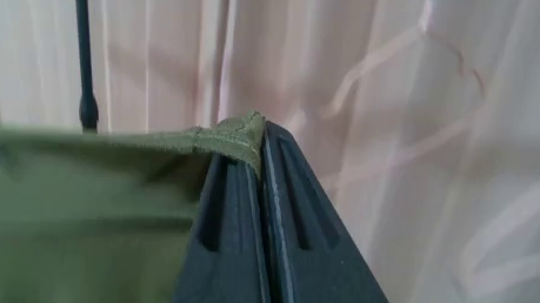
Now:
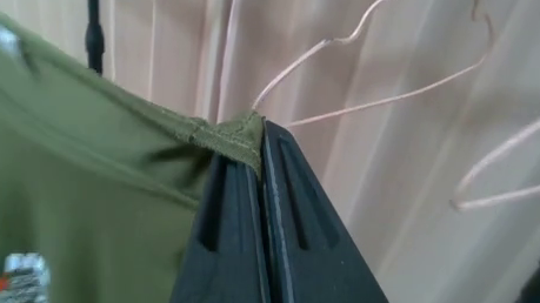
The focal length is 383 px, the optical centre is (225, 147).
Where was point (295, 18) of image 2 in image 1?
[286, 77]
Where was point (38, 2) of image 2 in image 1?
[36, 68]
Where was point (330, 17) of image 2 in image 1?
[319, 75]
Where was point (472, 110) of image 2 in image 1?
[472, 163]
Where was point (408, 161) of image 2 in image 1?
[411, 216]
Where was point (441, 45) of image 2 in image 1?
[433, 99]
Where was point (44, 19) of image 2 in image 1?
[41, 83]
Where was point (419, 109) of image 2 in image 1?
[417, 163]
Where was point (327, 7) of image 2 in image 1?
[316, 66]
